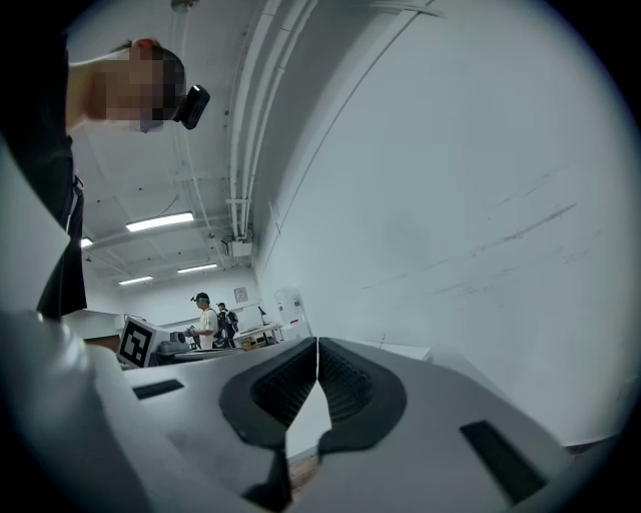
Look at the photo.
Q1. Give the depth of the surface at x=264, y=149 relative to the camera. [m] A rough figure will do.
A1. 2.0 m

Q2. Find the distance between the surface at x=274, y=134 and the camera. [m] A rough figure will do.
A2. 1.6 m

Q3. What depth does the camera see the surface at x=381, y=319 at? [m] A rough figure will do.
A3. 0.8 m

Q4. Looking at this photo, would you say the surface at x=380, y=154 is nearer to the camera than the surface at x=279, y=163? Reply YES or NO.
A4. YES

